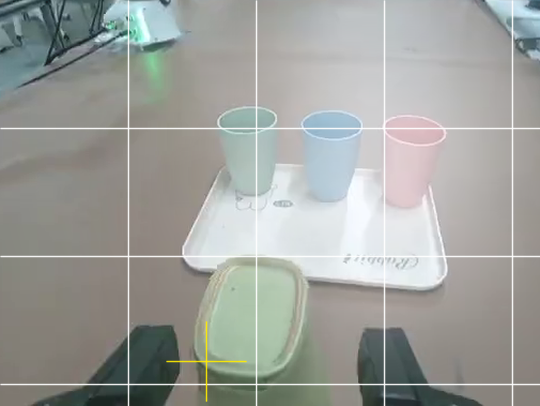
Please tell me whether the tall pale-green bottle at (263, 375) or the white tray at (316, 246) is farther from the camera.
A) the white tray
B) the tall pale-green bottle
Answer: A) the white tray
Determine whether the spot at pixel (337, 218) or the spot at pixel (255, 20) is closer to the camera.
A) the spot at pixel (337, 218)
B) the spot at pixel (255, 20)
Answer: A) the spot at pixel (337, 218)
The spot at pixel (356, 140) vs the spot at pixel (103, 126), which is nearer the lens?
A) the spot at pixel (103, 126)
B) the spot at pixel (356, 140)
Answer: B) the spot at pixel (356, 140)
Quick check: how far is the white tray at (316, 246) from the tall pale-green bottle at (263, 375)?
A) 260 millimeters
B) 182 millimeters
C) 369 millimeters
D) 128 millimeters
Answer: C) 369 millimeters
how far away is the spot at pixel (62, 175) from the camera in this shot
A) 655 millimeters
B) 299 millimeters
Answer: A) 655 millimeters
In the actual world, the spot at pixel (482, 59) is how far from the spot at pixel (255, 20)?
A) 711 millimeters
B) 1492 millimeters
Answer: A) 711 millimeters
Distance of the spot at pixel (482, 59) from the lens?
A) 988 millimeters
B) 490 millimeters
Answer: A) 988 millimeters
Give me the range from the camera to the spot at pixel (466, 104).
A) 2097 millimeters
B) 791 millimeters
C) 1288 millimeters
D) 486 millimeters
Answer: B) 791 millimeters
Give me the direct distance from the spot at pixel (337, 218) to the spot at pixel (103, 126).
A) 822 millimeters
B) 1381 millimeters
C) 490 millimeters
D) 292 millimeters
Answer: C) 490 millimeters
